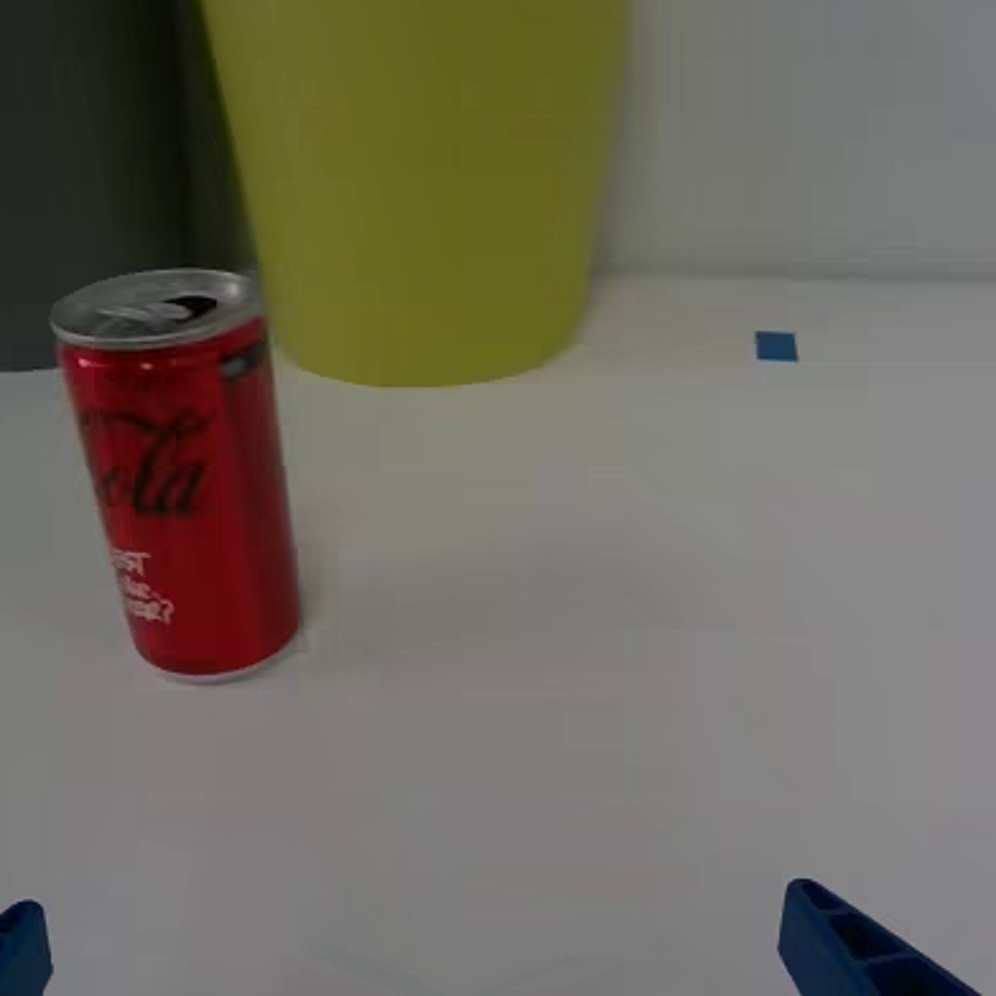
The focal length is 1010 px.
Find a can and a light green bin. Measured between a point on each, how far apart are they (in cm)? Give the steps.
Can: at (179, 480), depth ≈ 24.7 cm
Light green bin: at (408, 72), depth ≈ 37.0 cm
Difference in the image plane ≈ 18.1 cm
Depth difference = 37.0 − 24.7 = 12.3 cm
Straight-line distance = √(difference in the image plane² + depth difference²) = √(18.1² + 12.3²) = 21.9 cm
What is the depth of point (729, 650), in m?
0.296
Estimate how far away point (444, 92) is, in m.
0.376
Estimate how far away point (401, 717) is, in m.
0.277
